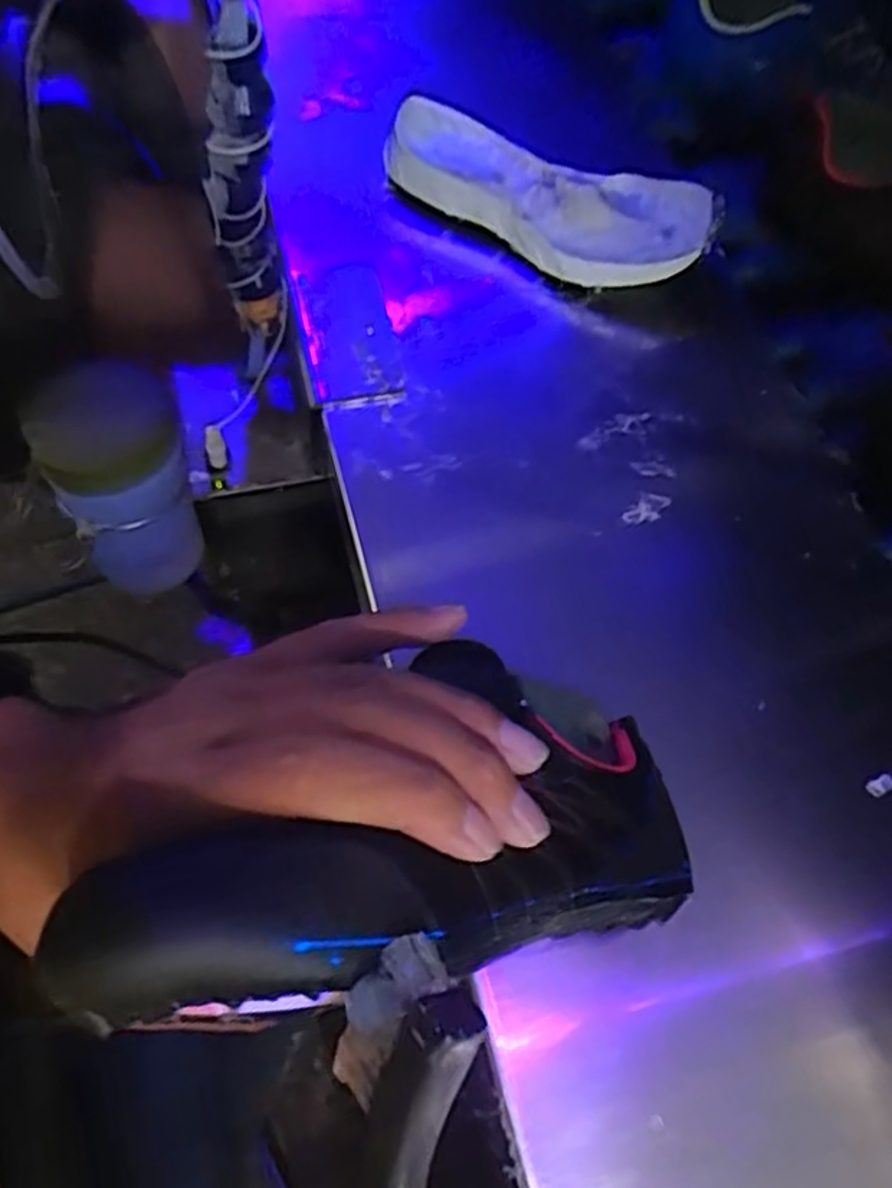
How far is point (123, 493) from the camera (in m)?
0.460
